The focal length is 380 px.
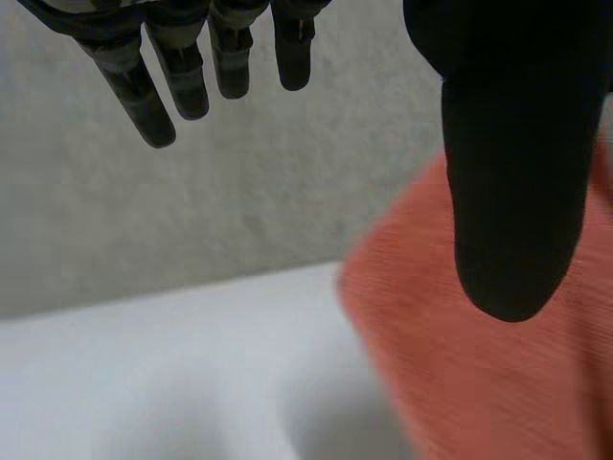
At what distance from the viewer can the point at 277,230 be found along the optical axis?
2.462 ft

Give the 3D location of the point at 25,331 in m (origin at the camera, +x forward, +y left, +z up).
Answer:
(0.561, 0.425, -0.148)

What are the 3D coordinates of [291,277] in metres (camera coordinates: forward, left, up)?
(0.729, 0.030, -0.086)

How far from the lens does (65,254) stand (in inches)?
24.32

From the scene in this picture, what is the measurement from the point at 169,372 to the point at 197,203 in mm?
336

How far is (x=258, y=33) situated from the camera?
0.669 m

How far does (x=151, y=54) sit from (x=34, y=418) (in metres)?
0.530

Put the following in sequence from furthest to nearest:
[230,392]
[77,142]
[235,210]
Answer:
[235,210], [77,142], [230,392]

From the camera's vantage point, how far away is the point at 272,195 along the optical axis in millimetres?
734

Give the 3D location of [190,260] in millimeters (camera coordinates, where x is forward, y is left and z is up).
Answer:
(696, 217, -50)

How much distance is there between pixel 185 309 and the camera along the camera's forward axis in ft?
1.985

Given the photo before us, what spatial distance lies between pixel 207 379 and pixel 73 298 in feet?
1.212

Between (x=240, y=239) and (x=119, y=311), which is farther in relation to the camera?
(x=240, y=239)

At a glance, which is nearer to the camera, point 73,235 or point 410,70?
point 73,235

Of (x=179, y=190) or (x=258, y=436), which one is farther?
(x=179, y=190)

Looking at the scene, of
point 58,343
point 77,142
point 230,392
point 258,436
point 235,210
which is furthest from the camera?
point 235,210

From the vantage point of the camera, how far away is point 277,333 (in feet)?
1.634

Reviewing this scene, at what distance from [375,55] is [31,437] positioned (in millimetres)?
796

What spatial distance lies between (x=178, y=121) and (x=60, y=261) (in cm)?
30.4

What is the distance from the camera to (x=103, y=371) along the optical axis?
0.437 meters

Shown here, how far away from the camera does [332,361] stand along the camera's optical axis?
1.383 feet

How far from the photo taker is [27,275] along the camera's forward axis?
1.977 ft

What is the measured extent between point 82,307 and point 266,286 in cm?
31.6
